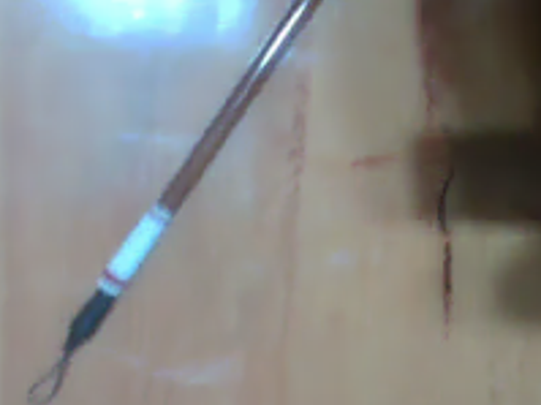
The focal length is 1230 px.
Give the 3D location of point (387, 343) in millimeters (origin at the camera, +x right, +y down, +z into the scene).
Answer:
(44, 54, 467)

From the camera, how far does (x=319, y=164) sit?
453 millimetres

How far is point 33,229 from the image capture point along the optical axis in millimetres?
459

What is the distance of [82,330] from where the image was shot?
0.467m

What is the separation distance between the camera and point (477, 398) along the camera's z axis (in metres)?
0.472

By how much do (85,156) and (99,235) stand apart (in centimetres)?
2.9

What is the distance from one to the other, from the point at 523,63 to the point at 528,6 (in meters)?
0.021

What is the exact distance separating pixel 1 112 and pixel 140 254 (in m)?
0.069

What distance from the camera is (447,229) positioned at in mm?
458

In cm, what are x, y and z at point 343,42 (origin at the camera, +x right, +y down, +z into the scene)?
(2.6, -5.8, 44.3)

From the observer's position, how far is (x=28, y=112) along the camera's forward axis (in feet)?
1.476

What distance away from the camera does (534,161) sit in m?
0.451

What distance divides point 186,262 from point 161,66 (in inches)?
2.84

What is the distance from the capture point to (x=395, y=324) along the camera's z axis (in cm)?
46.6

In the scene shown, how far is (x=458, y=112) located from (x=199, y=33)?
97 millimetres

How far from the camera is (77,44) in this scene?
0.445 m

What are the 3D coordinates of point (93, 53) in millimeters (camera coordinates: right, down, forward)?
(-61, -53, 445)

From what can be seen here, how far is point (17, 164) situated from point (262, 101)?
88 mm
